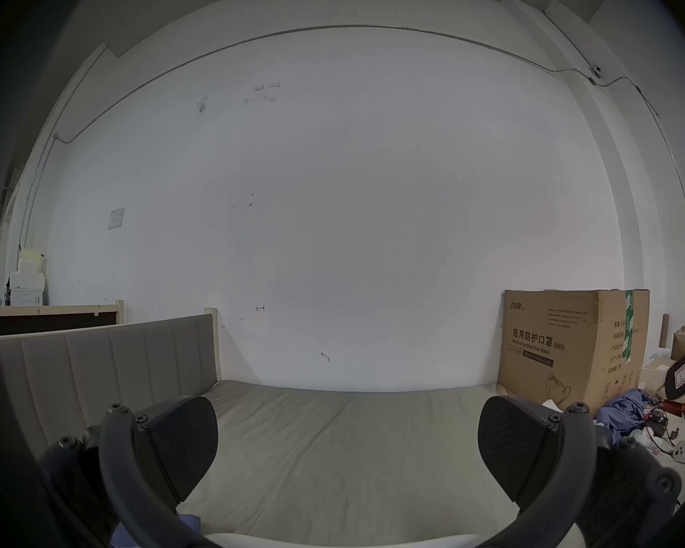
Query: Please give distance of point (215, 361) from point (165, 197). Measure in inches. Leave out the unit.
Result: 43.5
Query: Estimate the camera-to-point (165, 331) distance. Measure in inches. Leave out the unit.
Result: 28.6
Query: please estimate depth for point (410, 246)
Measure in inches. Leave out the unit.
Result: 43.2
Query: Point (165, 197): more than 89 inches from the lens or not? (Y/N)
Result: N.
